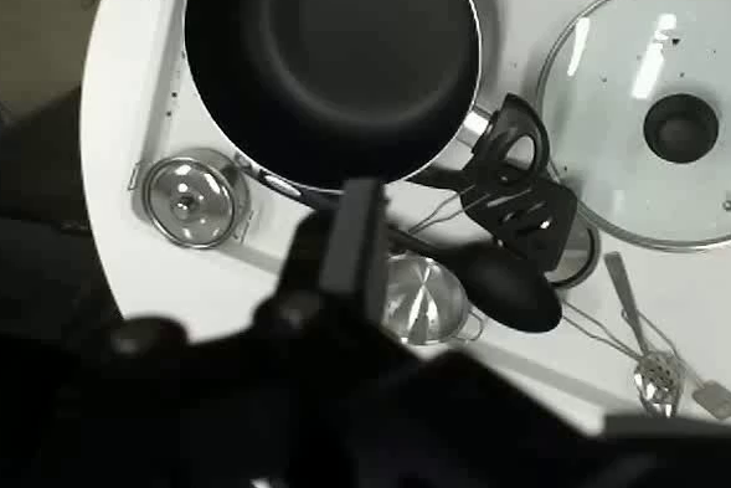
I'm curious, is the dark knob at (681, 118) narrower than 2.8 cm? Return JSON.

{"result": false}

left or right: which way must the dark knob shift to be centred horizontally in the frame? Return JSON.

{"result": "left"}

